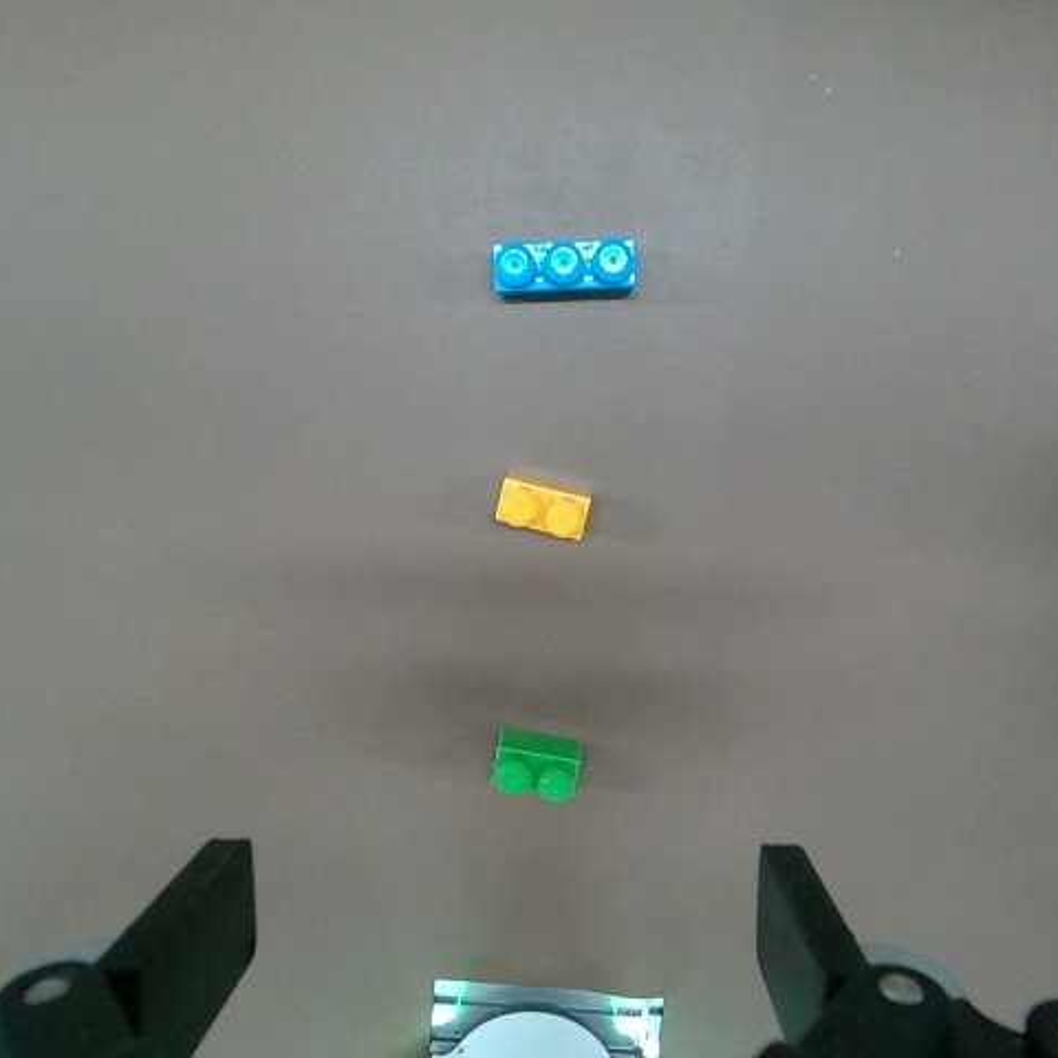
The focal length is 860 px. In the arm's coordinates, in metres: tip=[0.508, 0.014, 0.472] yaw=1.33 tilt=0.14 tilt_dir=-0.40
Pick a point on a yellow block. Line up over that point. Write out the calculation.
Yellow block: pixel (530, 505)
Spot straight below the gripper: (564, 475)
Gap right in the picture ~ -0.024 m
Gap up in the picture ~ -0.015 m
Picture right, in the arm's axes = (cos(yaw), sin(yaw)) = (cos(1.33), sin(1.33)) = (0.238, 0.971)
Picture up, in the arm's axes = (-sin(yaw), cos(yaw)) = (-0.971, 0.238)
Move = gap right * picture right + gap up * picture up = -0.024 * (0.238, 0.971) + (-0.015) * (-0.971, 0.238) = (0.009, -0.027) m
Goal = tip + move = (0.508, 0.014) + (0.009, -0.027) = (0.517, -0.013) m
Distance to move = sqrt(0.009**2 + (-0.027)**2) = 0.028 m
Lined up before moving (within 0.02 m)? 0.028 >= 0.02, so no
